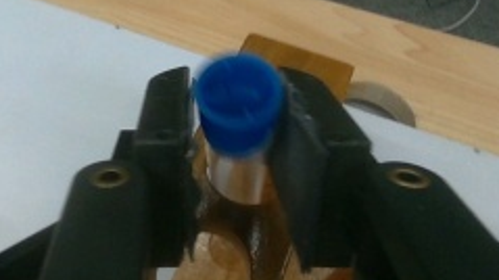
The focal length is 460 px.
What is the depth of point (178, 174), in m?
0.074
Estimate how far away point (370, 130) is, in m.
0.225
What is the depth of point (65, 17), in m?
0.280
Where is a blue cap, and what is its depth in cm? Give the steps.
Location: (239, 88)
Opposite edges: (200, 113), (282, 94)
Apparent size = sqrt((282 - 200)**2 + (113 - 94)**2) = 84 px
Actual size ~ 1.4 cm
Depth = focal length * actual size / apparent size = 460 * 1.4 / 84 = 7.7 cm
